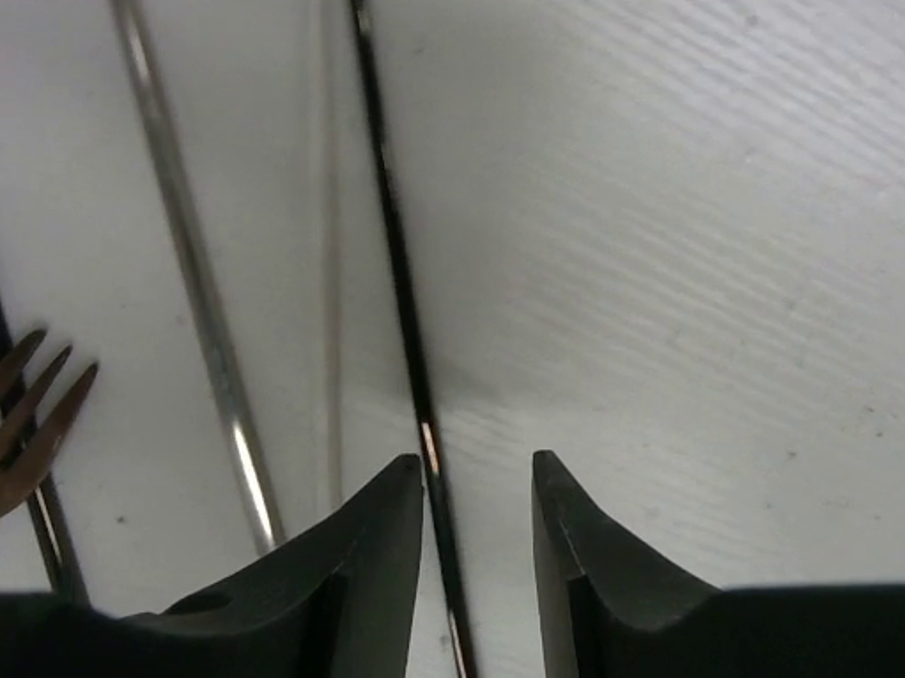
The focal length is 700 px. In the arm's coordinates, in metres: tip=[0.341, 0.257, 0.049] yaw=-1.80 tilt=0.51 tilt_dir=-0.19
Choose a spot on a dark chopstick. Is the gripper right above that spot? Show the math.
Dark chopstick: at (362, 22)
Spot straight below the gripper: (481, 423)
Gap right in the image ≈ -0.020 m
Gap up in the image ≈ 0.088 m
Image right, in the arm's axes = (cos(yaw), sin(yaw)) = (cos(-1.80), sin(-1.80)) = (-0.227, -0.974)
Image up, in the arm's axes = (-sin(yaw), cos(yaw)) = (0.974, -0.227)
Move = gap right × image right + gap up × image up = -0.020 × (-0.227, -0.974) + 0.088 × (0.974, -0.227) = (0.090, 0.000) m
Target = tip + move = (0.341, 0.257) + (0.090, 0.000) = (0.431, 0.257) m
Distance to move = √(0.090² + 0.000²) = 0.090 m
Lined up (within 0.02 m)? 0.090 ≥ 0.02, so no
